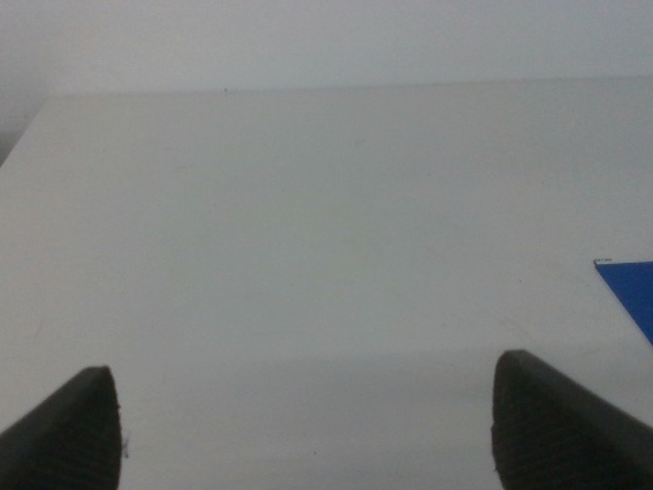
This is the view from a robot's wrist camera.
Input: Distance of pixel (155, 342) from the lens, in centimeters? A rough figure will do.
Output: 32 cm.
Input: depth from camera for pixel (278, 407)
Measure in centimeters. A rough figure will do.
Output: 28 cm.
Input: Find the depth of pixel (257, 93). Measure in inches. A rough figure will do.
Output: 25 in.
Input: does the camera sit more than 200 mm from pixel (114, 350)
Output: Yes.
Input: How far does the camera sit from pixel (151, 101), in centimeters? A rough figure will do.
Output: 61 cm.
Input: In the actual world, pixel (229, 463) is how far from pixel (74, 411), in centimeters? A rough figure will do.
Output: 18 cm.
